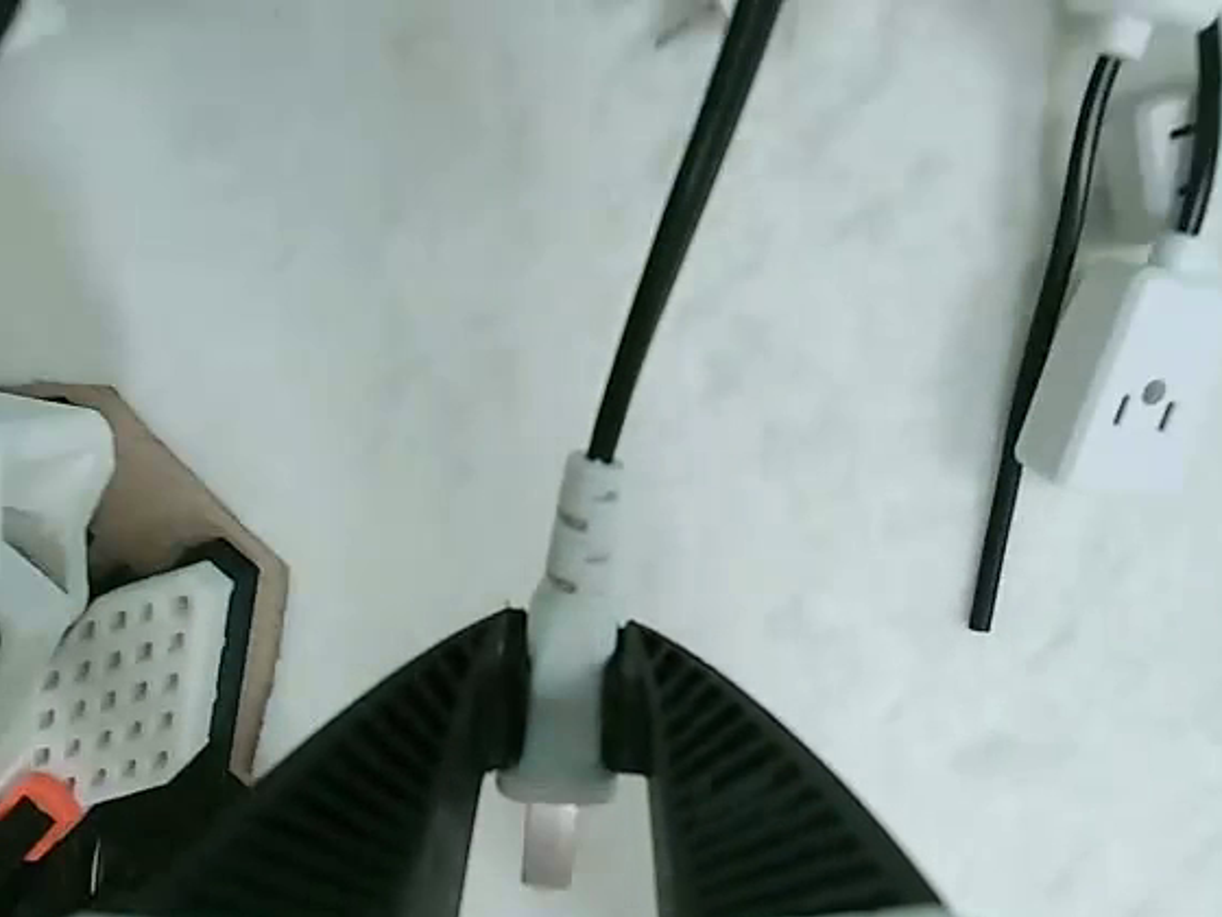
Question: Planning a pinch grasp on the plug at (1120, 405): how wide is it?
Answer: 3.7 centimeters

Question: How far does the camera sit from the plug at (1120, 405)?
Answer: 21.7 centimeters

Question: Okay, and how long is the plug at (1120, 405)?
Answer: 5.6 centimeters

